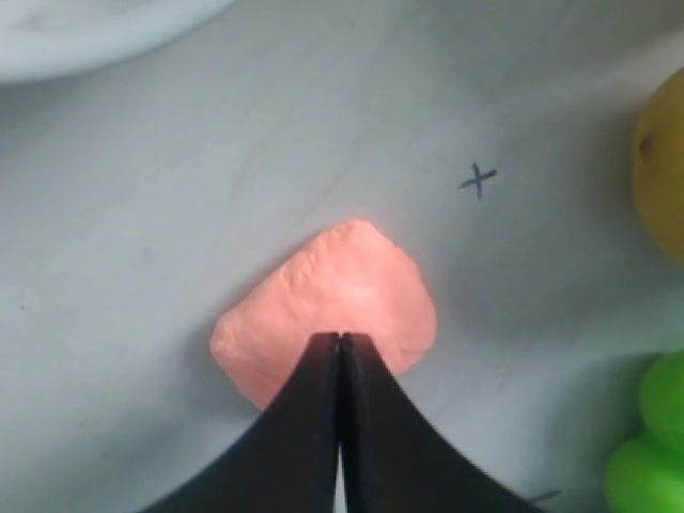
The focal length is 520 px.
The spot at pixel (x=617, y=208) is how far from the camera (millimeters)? The camera is 146 millimeters from the spot at pixel (x=617, y=208).
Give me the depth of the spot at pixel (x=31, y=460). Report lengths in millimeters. Roughly 156 millimeters.
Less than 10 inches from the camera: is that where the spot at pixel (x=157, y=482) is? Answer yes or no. yes
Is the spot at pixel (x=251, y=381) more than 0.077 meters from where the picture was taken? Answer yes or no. yes
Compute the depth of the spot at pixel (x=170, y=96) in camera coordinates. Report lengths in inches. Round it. Depth: 5 inches.
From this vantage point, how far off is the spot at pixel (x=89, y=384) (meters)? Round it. Maybe 0.15 meters.
